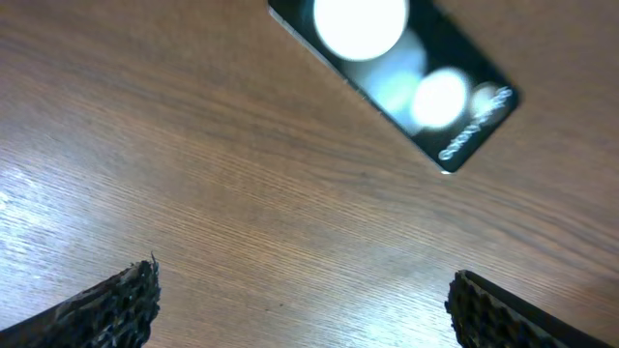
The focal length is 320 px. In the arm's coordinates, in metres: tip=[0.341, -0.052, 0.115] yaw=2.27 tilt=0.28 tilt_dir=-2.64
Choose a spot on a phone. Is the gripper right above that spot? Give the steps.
Phone: at (390, 43)
Going straight down, the gripper lands at: (298, 191)
Error right in the picture ≈ 0.056 m
Error up in the picture ≈ 0.096 m
Picture right, in the arm's axes = (cos(yaw), sin(yaw)) = (cos(2.27), sin(2.27)) = (-0.644, 0.765)
Picture up, in the arm's axes = (-sin(yaw), cos(yaw)) = (-0.765, -0.644)
Move = error right · picture right + error up · picture up = 0.056 · (-0.644, 0.765) + 0.096 · (-0.765, -0.644) = (-0.110, -0.019) m
Target = tip + move = (0.341, -0.052) + (-0.110, -0.019) = (0.231, -0.071) m
Length of the move = √((-0.110)² + (-0.019)²) = 0.112 m
Lined up (within 0.02 m)? 0.112 ≥ 0.02, so no
